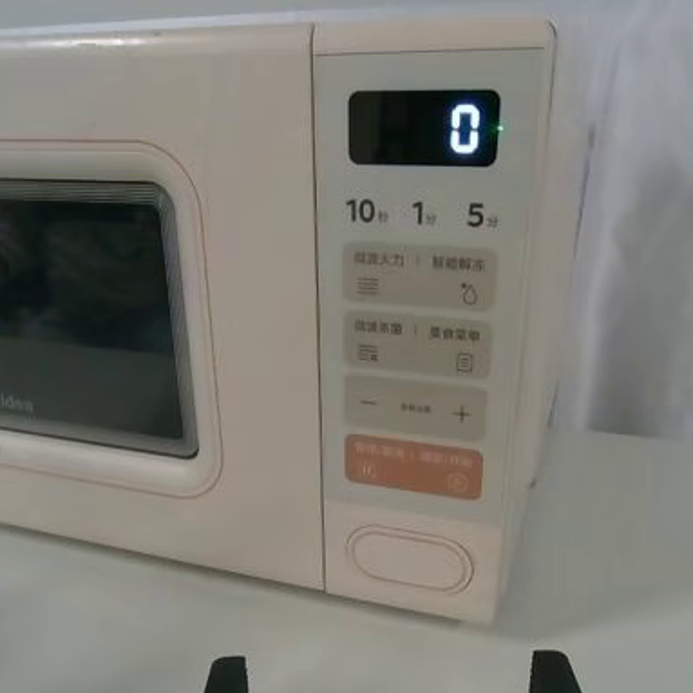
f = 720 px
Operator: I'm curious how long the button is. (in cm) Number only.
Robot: 5.6
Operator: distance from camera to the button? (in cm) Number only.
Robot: 31.5
